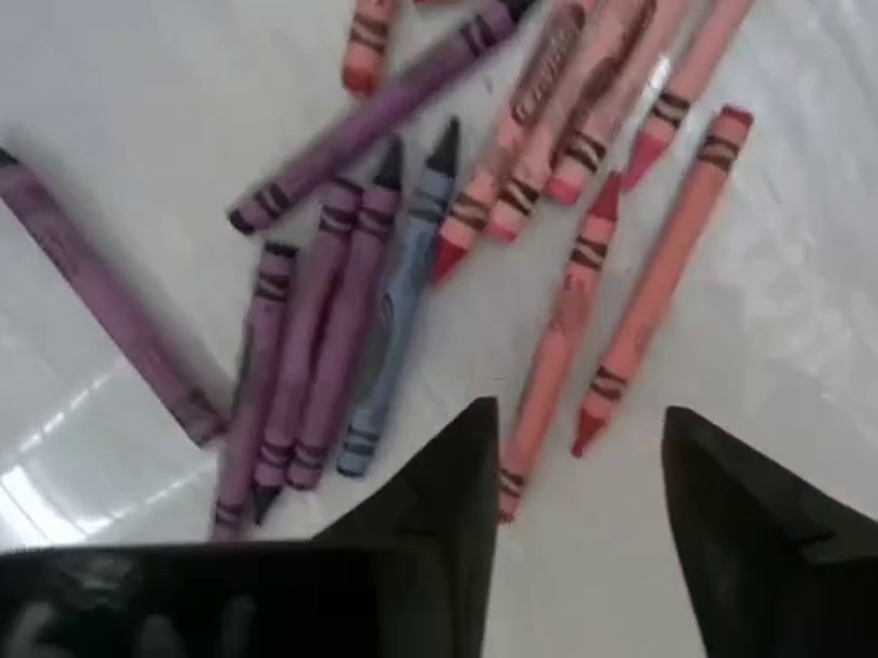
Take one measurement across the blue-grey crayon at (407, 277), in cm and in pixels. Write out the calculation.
True size ≈ 9.0 cm
Endpoints: (352, 475), (452, 120)
Size in pixels = √((452 − 352)² + (475 − 120)²) = 369 px
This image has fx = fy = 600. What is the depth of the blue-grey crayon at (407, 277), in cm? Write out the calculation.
Distance = focal length × true size ÷ size in pixels = 600 × 9.0 ÷ 369 = 14.6 cm
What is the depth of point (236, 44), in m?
0.137
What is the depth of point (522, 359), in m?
0.149
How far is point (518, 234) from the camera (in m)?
0.145
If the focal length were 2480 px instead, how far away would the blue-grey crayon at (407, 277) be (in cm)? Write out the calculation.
Distance = focal length × true size ÷ size in pixels = 2480 × 9.0 ÷ 369 = 60.5 cm
